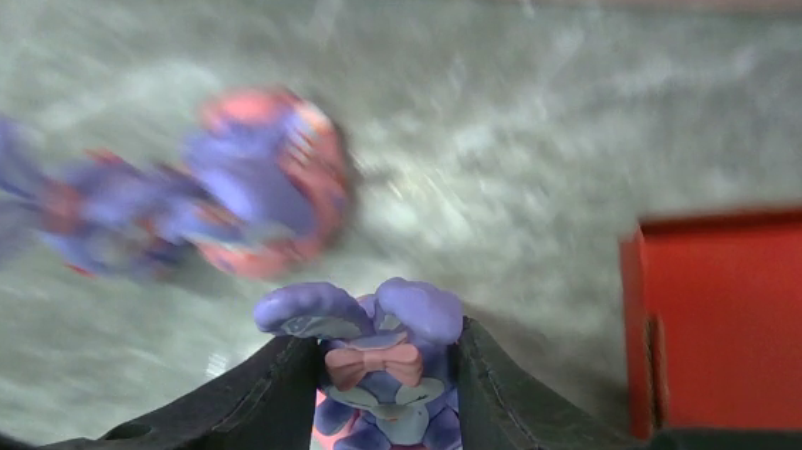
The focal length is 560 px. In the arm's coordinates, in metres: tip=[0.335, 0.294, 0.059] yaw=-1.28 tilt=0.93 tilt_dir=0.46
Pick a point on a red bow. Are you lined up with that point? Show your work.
Red bow: pixel (347, 364)
Going straight down, the gripper lands at: (386, 331)
Gap right in the image ≈ -0.004 m
Gap up in the image ≈ -0.005 m
Image right, in the arm's axes = (cos(yaw), sin(yaw)) = (cos(-1.28), sin(-1.28)) = (0.287, -0.958)
Image up, in the arm's axes = (-sin(yaw), cos(yaw)) = (0.958, 0.287)
Move = gap right · image right + gap up · image up = -0.004 · (0.287, -0.958) + (-0.005) · (0.958, 0.287) = (-0.006, 0.002) m
Target = tip + move = (0.335, 0.294) + (-0.006, 0.002) = (0.329, 0.296) m
Distance to move = √((-0.006)² + 0.002²) = 0.006 m
Lined up (within 0.02 m)? 0.006 < 0.02, so yes
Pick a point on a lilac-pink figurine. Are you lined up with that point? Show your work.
Lilac-pink figurine: pixel (388, 408)
Going straight down, the gripper lands at: (386, 331)
Gap right in the image ≈ 0.002 m
Gap up in the image ≈ -0.019 m
Image right, in the arm's axes = (cos(yaw), sin(yaw)) = (cos(-1.28), sin(-1.28)) = (0.287, -0.958)
Image up, in the arm's axes = (-sin(yaw), cos(yaw)) = (0.958, 0.287)
Move = gap right · image right + gap up · image up = 0.002 · (0.287, -0.958) + (-0.019) · (0.958, 0.287) = (-0.018, -0.007) m
Target = tip + move = (0.335, 0.294) + (-0.018, -0.007) = (0.317, 0.287) m
Distance to move = √((-0.018)² + (-0.007)²) = 0.019 m
Lined up (within 0.02 m)? 0.019 < 0.02, so yes
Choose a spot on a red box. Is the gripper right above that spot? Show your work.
Red box: pixel (738, 297)
Going straight down, the gripper lands at: (386, 331)
Gap right in the image ≈ 0.092 m
Gap up in the image ≈ 0.009 m
Image right, in the arm's axes = (cos(yaw), sin(yaw)) = (cos(-1.28), sin(-1.28)) = (0.287, -0.958)
Image up, in the arm's axes = (-sin(yaw), cos(yaw)) = (0.958, 0.287)
Move = gap right · image right + gap up · image up = 0.092 · (0.287, -0.958) + 0.009 · (0.958, 0.287) = (0.035, -0.086) m
Target = tip + move = (0.335, 0.294) + (0.035, -0.086) = (0.370, 0.208) m
Distance to move = √(0.035² + (-0.086)²) = 0.093 m
Lined up (within 0.02 m)? 0.093 ≥ 0.02, so no
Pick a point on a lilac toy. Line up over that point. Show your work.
Lilac toy: pixel (114, 216)
Going straight down, the gripper lands at: (386, 331)
Gap right in the image ≈ -0.067 m
Gap up in the image ≈ 0.030 m
Image right, in the arm's axes = (cos(yaw), sin(yaw)) = (cos(-1.28), sin(-1.28)) = (0.287, -0.958)
Image up, in the arm's axes = (-sin(yaw), cos(yaw)) = (0.958, 0.287)
Move = gap right · image right + gap up · image up = -0.067 · (0.287, -0.958) + 0.030 · (0.958, 0.287) = (0.010, 0.073) m
Target = tip + move = (0.335, 0.294) + (0.010, 0.073) = (0.345, 0.367) m
Distance to move = √(0.010² + 0.073²) = 0.074 m
Already lined up (within 0.02 m)? 0.074 ≥ 0.02, so no
